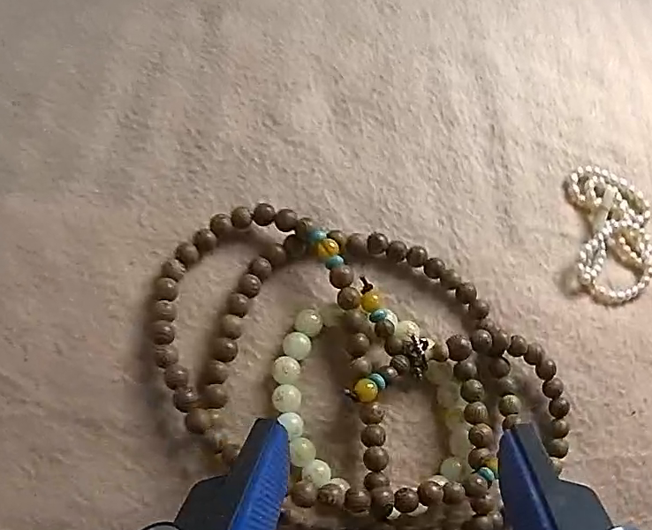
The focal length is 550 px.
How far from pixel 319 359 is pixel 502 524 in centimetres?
7.2

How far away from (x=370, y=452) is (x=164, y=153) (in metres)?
0.11

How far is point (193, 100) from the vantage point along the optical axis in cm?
17.4

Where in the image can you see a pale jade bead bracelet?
(291, 372)

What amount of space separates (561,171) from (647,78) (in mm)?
105

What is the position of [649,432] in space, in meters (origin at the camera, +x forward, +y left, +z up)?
(0.160, -0.113, -0.058)

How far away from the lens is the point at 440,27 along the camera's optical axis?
0.21m

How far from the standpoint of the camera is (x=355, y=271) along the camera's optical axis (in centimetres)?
16.2

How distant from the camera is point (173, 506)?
0.13 meters

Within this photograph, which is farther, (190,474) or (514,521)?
(190,474)

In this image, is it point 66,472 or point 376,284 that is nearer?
point 66,472

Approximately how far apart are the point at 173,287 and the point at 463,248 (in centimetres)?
9.1

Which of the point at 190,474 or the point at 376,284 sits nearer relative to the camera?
the point at 190,474

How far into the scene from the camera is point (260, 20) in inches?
7.61

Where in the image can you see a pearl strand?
(609, 248)

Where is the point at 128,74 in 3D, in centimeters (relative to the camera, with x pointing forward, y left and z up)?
(17.4, 7.0, 6.6)

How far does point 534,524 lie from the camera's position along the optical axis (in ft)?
0.27

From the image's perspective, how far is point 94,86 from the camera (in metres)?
0.17

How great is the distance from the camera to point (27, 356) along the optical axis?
135 mm
